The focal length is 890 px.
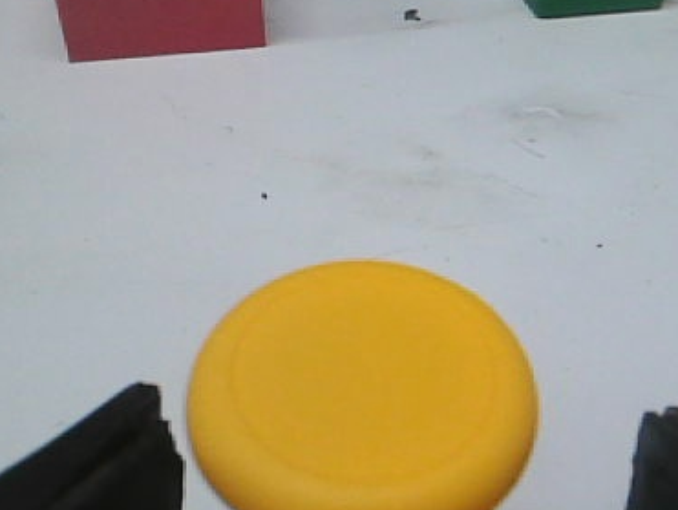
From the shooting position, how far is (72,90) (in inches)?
10.59

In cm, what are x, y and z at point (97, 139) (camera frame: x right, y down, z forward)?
(-6.5, -3.1, 25.2)

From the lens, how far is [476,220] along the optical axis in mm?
230

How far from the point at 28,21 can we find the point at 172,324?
0.144m

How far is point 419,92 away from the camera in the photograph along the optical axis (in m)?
0.272

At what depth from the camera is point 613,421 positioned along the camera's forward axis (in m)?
0.184

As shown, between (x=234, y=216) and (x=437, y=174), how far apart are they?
56mm

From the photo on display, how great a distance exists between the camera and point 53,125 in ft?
0.840

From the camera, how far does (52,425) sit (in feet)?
0.599

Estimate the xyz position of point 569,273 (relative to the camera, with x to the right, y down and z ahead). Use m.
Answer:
(0.057, 0.005, 0.216)

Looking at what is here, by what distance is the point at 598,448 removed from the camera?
0.179 metres

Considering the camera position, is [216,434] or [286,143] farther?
[286,143]

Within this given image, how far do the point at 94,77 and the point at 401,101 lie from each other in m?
0.091

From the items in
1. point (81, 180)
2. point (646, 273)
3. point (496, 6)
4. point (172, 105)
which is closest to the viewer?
point (646, 273)

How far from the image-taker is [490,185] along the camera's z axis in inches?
9.47

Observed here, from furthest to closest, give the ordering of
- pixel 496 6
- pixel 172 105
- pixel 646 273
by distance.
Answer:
1. pixel 496 6
2. pixel 172 105
3. pixel 646 273

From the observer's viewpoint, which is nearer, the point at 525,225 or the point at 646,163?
the point at 525,225

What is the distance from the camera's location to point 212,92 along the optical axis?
0.884 feet

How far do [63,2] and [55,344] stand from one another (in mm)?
115

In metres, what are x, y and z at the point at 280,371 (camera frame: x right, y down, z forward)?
(-0.006, 0.012, 0.096)

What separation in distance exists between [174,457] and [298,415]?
0.086 ft

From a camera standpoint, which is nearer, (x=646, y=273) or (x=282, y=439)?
(x=282, y=439)

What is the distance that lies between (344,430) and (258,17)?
0.693 feet
